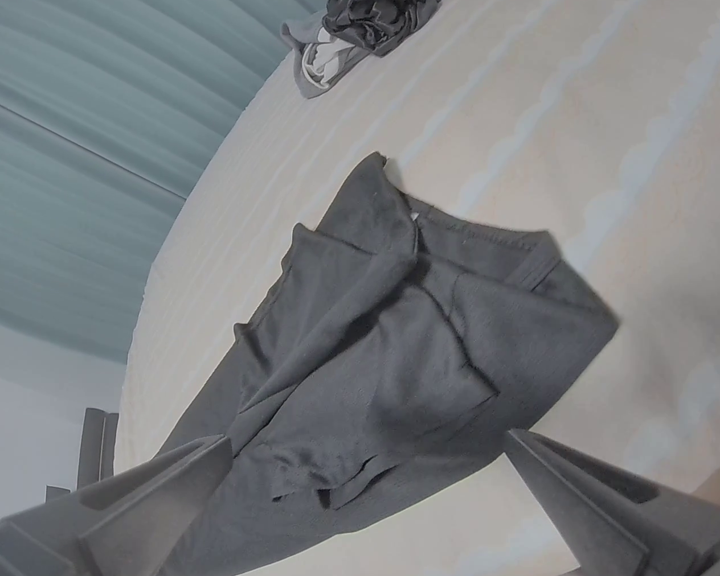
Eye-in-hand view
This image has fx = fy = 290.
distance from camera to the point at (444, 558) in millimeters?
103

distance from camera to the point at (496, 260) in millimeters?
135

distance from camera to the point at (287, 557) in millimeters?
153

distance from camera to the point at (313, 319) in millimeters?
216

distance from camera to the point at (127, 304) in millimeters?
1769

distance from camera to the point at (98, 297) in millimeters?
1626

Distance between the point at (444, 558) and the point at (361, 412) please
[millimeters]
84

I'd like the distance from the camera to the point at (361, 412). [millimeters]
150

